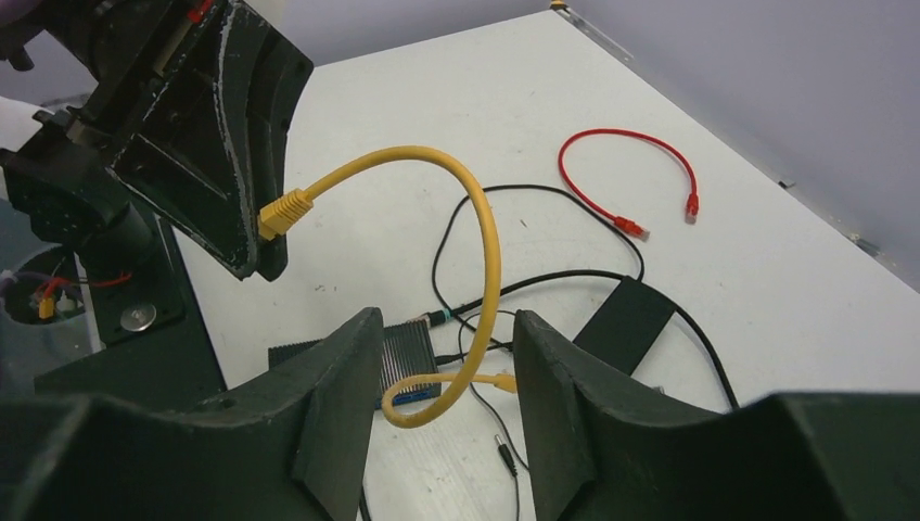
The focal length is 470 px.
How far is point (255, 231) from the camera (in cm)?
21.4
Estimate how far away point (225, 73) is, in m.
0.208
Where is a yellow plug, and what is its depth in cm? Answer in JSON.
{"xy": [282, 212], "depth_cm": 21.6}
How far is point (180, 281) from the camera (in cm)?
46.1
